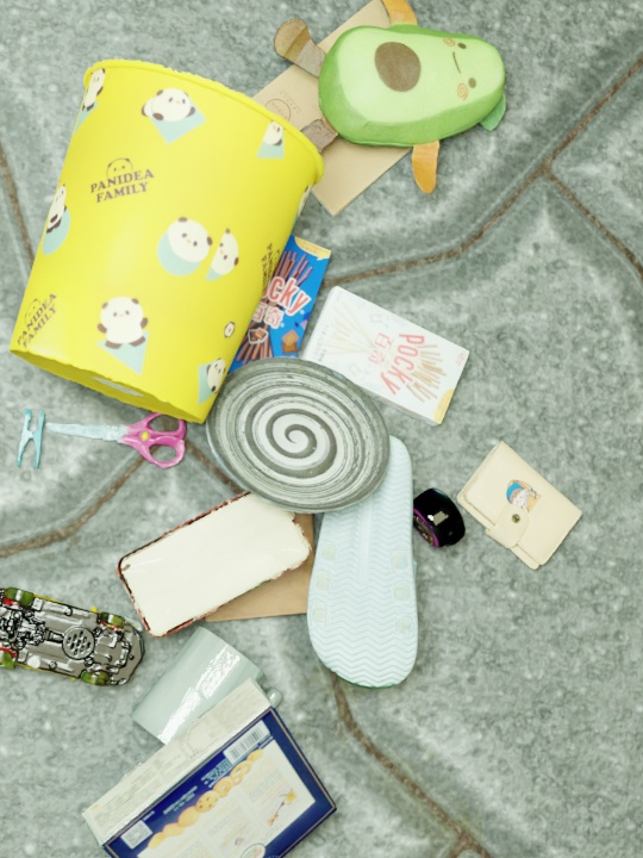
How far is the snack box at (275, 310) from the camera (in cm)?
108.7
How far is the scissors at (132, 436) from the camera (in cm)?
104.6
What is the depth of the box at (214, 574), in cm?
100.7
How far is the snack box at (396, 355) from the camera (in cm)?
111.1
